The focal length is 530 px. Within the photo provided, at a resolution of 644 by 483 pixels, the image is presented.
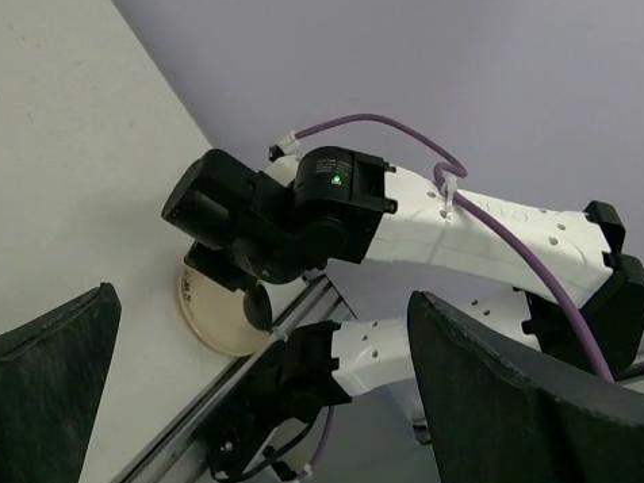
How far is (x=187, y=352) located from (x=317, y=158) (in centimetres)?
31.2

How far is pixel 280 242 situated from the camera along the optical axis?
1.311ft

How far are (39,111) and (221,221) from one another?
347mm

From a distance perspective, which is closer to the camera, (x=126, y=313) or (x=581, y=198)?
(x=126, y=313)

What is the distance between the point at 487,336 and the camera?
109mm

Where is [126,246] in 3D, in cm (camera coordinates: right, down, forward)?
(-22.8, 0.6, 60.2)

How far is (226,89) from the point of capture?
2.692 feet

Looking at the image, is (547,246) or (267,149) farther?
(267,149)

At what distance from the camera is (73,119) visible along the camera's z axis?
626mm

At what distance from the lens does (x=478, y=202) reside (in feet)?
1.35

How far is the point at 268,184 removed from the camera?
1.355ft

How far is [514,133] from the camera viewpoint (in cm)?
69.4

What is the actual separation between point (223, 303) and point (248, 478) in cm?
21.5

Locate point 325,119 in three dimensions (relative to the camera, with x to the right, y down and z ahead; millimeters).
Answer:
(4, -179, 779)

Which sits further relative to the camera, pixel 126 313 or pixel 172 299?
pixel 172 299

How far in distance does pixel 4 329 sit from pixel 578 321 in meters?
0.47

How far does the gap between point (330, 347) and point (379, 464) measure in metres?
0.31

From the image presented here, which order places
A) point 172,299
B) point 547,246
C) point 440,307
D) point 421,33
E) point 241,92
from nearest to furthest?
point 440,307
point 547,246
point 172,299
point 421,33
point 241,92

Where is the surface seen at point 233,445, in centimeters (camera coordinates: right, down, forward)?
(-9.6, 22.0, 56.6)

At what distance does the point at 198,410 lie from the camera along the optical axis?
22.58 inches

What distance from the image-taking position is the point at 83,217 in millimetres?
574

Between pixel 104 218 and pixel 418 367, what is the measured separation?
0.54 metres

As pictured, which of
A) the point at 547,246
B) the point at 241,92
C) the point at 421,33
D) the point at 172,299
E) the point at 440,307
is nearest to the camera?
the point at 440,307
